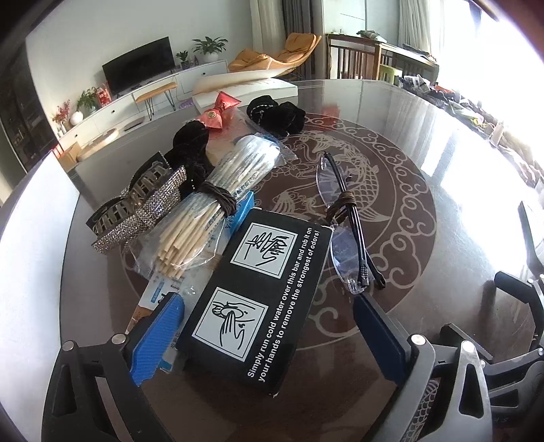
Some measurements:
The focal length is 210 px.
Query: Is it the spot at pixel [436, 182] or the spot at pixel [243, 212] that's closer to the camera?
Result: The spot at pixel [243, 212].
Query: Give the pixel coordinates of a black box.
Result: [258, 295]
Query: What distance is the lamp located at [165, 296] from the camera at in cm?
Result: Not in this picture.
